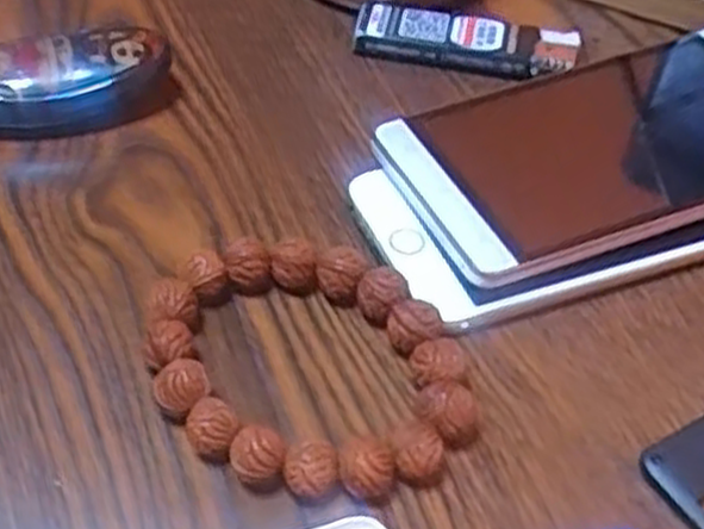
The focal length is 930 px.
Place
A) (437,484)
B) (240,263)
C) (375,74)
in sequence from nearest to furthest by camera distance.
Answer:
(437,484) < (240,263) < (375,74)

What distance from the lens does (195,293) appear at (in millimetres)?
273

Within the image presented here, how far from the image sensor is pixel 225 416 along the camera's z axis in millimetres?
242

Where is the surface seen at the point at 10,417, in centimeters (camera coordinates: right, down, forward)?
(-9.5, 4.3, 24.9)

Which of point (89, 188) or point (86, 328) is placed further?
point (89, 188)

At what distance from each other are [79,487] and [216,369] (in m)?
0.052

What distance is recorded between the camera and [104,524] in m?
0.232

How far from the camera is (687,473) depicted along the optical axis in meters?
0.260

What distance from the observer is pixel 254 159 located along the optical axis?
12.87 inches

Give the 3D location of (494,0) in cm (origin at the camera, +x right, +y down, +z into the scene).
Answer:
(5.4, -10.5, 39.2)

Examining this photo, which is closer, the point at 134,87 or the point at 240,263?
the point at 240,263

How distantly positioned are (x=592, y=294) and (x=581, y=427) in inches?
1.82

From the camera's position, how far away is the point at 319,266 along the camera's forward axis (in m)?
0.280

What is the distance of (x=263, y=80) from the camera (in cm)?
35.2

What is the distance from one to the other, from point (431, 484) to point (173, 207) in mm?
124

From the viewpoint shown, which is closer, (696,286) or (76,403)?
(76,403)

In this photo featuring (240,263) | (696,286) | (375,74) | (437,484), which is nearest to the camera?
(437,484)

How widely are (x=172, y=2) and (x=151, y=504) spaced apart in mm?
216

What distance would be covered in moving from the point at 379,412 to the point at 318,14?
0.185m

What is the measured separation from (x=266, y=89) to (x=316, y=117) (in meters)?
0.025

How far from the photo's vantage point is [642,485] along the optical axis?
0.262 metres

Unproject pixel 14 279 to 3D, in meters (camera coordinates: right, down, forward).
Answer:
(-0.106, 0.005, 0.282)

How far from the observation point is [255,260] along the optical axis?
0.917ft
